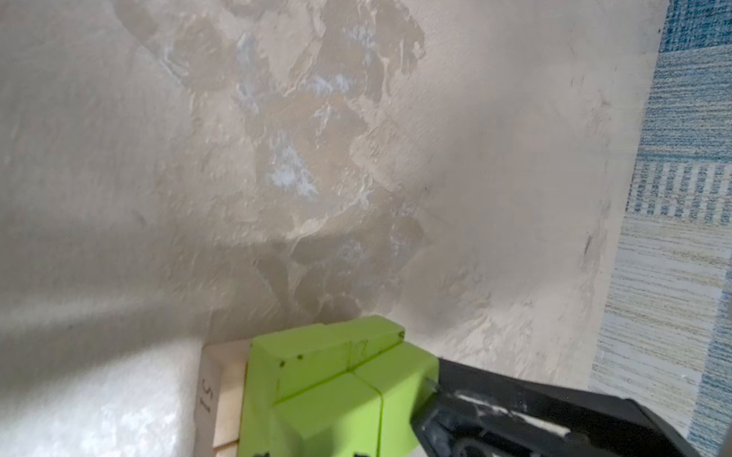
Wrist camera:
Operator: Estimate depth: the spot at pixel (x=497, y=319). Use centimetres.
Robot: about 29.0cm
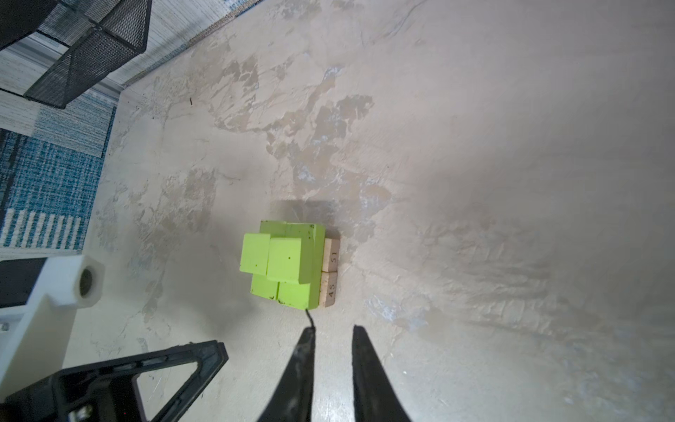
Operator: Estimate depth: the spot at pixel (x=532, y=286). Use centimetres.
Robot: about 13.7cm
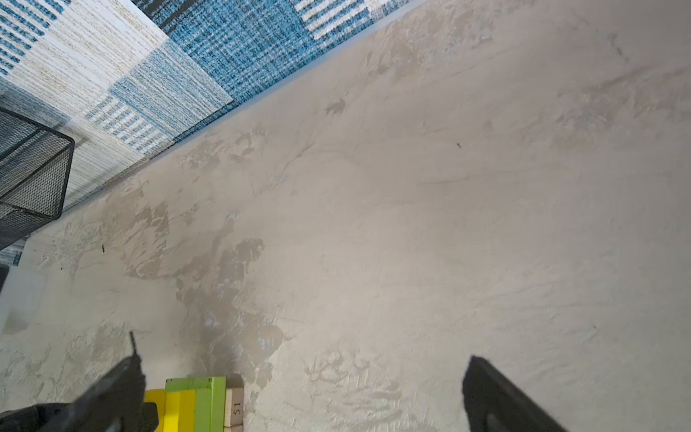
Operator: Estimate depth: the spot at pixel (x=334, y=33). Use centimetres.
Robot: about 38.8cm
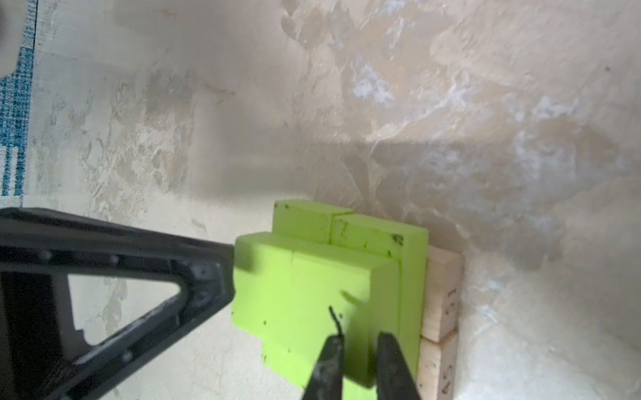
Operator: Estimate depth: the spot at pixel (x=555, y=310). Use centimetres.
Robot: about 10.6cm
